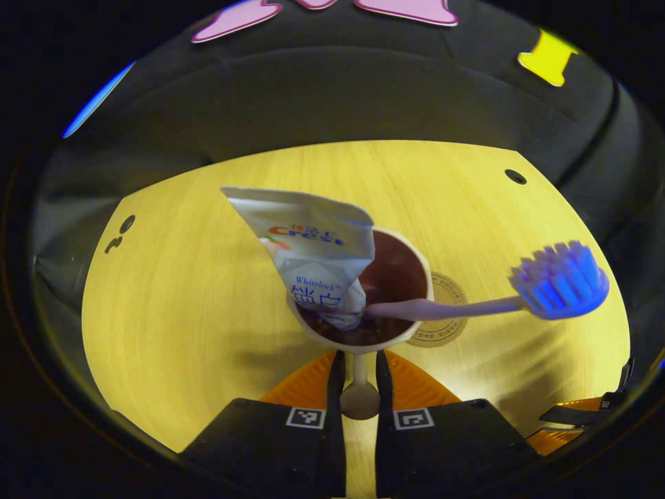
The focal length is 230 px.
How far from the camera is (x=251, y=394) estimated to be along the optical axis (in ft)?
0.544

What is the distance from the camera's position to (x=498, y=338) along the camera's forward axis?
17.4 centimetres

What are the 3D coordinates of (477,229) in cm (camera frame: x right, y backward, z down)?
(19.8, -25.7, -3.4)

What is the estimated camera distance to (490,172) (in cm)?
32.8

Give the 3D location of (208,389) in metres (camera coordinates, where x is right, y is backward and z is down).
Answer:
(-0.142, -0.166, 0.167)

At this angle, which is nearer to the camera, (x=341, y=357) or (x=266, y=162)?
(x=341, y=357)

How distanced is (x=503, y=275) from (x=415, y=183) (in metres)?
0.201

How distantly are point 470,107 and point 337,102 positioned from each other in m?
0.238

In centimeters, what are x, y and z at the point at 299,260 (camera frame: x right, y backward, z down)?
(-1.3, -8.9, 0.5)

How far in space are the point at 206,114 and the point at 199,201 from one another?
0.170 m

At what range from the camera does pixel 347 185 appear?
12.50 inches

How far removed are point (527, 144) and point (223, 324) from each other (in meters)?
0.704

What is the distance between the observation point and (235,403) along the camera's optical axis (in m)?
0.066

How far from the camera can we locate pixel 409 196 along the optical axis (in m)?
0.296

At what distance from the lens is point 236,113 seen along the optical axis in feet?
0.875

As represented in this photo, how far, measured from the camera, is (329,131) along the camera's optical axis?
0.342m

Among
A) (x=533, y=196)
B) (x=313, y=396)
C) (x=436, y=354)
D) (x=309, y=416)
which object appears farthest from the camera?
(x=533, y=196)

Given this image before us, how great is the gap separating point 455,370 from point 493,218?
249 millimetres

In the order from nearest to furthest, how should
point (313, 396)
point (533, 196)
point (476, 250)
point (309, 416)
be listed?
point (309, 416) < point (313, 396) < point (476, 250) < point (533, 196)

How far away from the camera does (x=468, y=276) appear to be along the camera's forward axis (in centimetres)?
22.0

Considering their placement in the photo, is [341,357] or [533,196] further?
[533,196]

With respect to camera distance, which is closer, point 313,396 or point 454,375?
point 313,396

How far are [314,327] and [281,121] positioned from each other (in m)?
0.355
